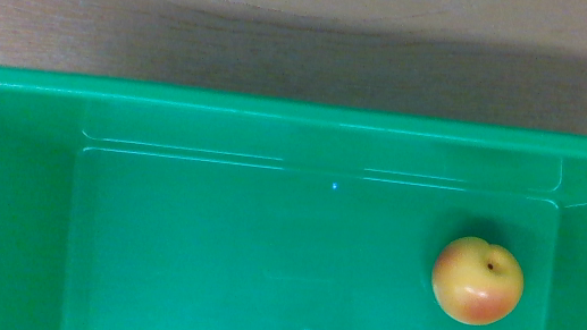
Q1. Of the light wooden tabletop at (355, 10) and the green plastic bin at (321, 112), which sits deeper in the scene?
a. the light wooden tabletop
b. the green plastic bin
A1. a. the light wooden tabletop

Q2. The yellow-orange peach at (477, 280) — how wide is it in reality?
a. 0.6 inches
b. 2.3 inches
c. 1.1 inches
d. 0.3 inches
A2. b. 2.3 inches

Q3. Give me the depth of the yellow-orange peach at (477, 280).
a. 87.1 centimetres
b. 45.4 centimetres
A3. b. 45.4 centimetres

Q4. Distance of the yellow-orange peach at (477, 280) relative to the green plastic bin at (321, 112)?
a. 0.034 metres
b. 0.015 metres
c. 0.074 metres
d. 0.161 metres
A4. d. 0.161 metres

